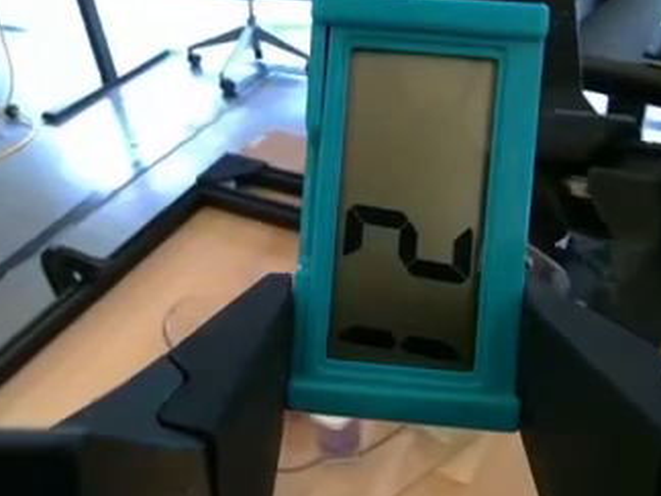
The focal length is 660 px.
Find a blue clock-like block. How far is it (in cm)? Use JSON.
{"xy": [364, 21], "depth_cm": 9.7}
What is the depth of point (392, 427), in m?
0.494
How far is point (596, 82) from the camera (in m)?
0.812
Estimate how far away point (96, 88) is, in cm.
307.7
